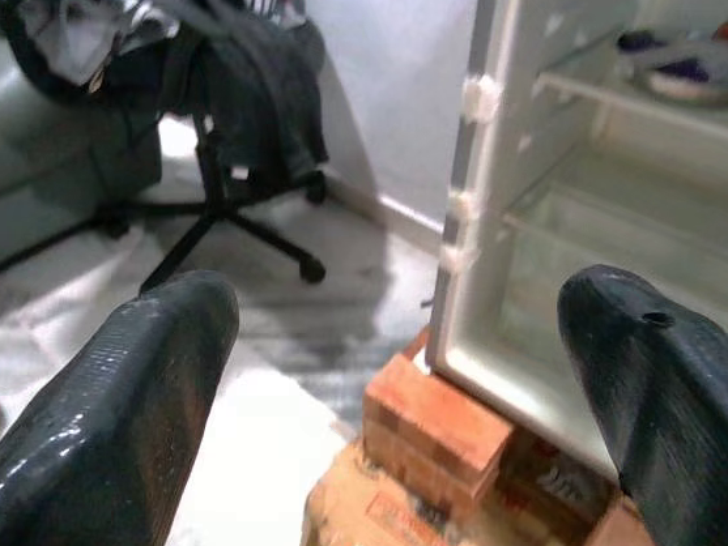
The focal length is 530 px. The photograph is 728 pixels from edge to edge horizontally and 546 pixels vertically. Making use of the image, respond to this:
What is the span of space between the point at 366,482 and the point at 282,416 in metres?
0.195

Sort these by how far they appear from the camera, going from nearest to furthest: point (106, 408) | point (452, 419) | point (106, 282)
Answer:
point (106, 408) < point (452, 419) < point (106, 282)

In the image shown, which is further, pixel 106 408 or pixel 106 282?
pixel 106 282

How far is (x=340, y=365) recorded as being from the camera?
1.040m

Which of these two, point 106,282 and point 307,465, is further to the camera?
point 106,282

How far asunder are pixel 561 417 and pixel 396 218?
70.2 centimetres

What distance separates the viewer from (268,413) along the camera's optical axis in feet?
3.152

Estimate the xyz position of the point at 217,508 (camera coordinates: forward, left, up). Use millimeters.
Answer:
(837, 232, -374)

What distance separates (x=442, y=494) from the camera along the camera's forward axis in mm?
800

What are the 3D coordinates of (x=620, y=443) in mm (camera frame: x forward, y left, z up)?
(81, -40, -26)

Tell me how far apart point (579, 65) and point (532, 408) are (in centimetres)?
43.3

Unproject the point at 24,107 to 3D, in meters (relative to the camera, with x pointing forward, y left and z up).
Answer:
(0.989, 0.640, 0.312)

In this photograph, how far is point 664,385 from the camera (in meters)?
0.069

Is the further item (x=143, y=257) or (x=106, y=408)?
(x=143, y=257)

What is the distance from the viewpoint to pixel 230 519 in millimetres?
826

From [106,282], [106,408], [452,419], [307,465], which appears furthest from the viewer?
[106,282]

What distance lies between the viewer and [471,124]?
1.691 ft

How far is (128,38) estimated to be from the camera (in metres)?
0.784

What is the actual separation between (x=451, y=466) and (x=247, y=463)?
1.166 feet

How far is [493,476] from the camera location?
81.3 centimetres

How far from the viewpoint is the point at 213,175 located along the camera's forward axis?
1186 mm

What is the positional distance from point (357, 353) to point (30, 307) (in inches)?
27.86

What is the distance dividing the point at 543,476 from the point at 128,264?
3.221ft
